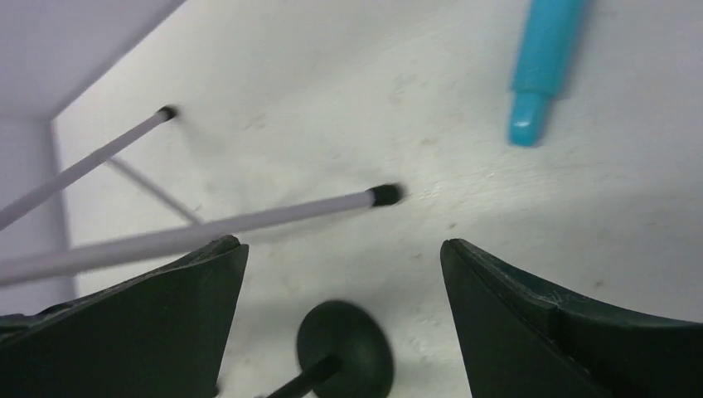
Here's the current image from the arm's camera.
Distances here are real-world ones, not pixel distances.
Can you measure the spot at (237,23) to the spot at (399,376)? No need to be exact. 0.43 meters
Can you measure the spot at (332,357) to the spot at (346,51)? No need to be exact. 0.29 meters
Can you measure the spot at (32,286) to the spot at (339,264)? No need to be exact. 0.71 meters
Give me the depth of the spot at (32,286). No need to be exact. 0.70 meters
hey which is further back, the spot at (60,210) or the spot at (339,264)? the spot at (60,210)
